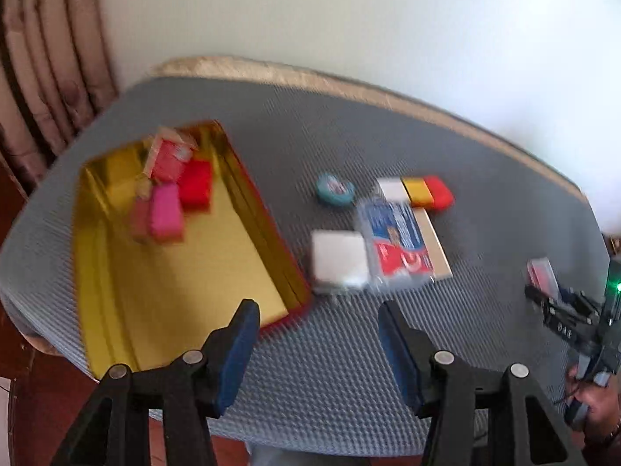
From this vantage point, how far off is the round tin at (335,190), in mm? 285 mm.
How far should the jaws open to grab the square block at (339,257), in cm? 5 cm.
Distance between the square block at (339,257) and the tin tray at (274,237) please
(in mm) 56 mm.
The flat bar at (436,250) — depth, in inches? 10 in.
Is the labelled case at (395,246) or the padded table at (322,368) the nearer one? The padded table.
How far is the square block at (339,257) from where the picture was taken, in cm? 22 cm.
